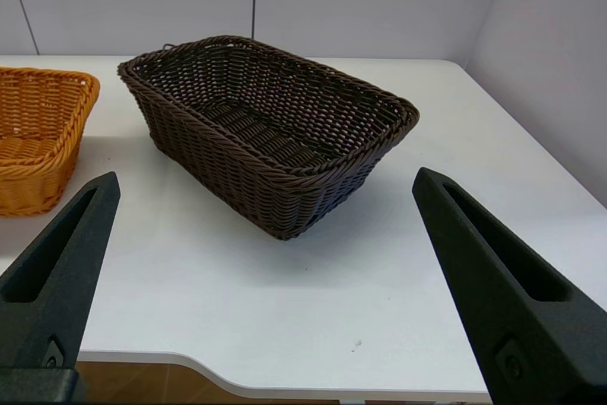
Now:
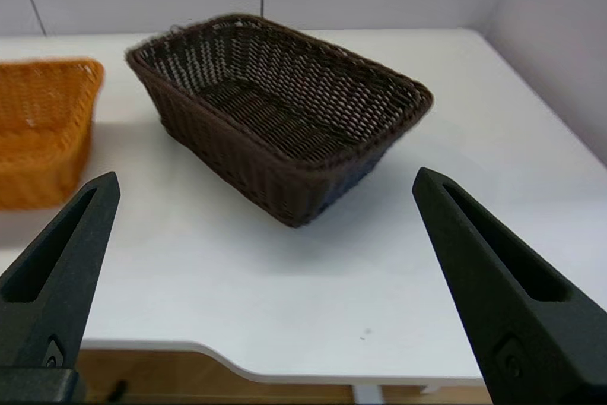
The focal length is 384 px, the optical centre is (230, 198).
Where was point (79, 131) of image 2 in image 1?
[70, 140]
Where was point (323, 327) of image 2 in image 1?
[312, 339]
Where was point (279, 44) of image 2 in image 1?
[269, 64]
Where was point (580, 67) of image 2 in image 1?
[554, 97]
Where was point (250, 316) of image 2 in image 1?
[237, 327]
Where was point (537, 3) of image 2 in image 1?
[512, 38]
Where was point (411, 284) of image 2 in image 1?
[401, 297]
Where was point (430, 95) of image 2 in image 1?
[416, 111]
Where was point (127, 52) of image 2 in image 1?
[120, 66]
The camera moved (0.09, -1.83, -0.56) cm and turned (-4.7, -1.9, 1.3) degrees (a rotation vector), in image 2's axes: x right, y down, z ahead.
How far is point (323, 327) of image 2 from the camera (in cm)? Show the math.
Same point in image 1: (312, 339)
Lens distortion: small
Corrected for the turn = (312, 339) rotated by (4.7, 1.9, -1.3) degrees = (326, 303)
Parallax in y = 303 - 327 = -24 px
Pixels from centre = 303 - 198 = 105 px
Depth = (focal length × move down - pixels from centre × move ahead) / parallax = (384 × (-1.83) - 105 × (-0.56)) / (-24) = (-702.72 - (-58.8)) / (-24) = -643.92 / (-24) = 26.8 cm
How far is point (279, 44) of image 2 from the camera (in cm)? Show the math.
Same point in image 1: (269, 64)
Lens distortion: small
Corrected for the turn = (269, 64) rotated by (4.7, 1.9, -1.3) degrees = (280, 26)
Parallax in y = 26 - 44 = -18 px
Pixels from centre = 26 - 198 = -172 px
Depth = (focal length × move down - pixels from centre × move ahead) / parallax = (384 × (-1.83) - (-172) × (-0.56)) / (-18) = (-702.72 - 96.32) / (-18) = -799.04 / (-18) = 44.4 cm
